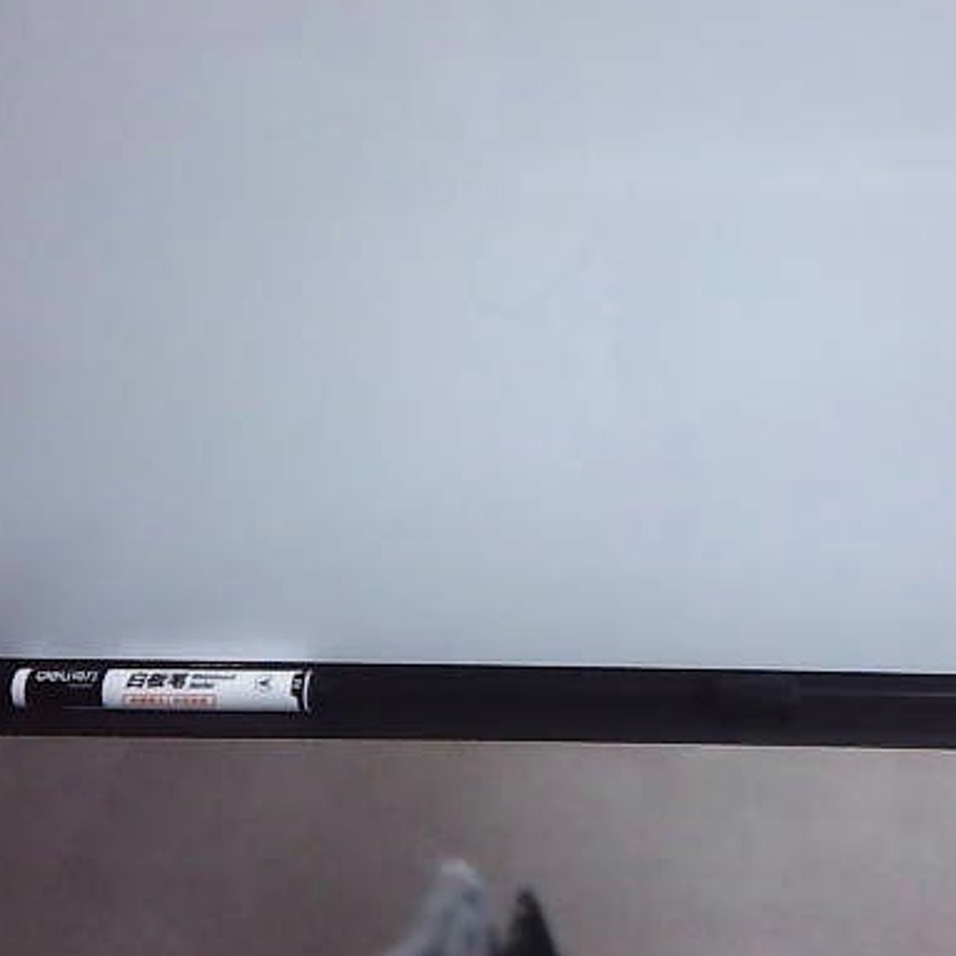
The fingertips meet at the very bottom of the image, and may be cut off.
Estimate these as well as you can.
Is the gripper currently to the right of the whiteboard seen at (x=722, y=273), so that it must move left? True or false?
false

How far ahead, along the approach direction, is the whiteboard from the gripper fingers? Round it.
11 inches

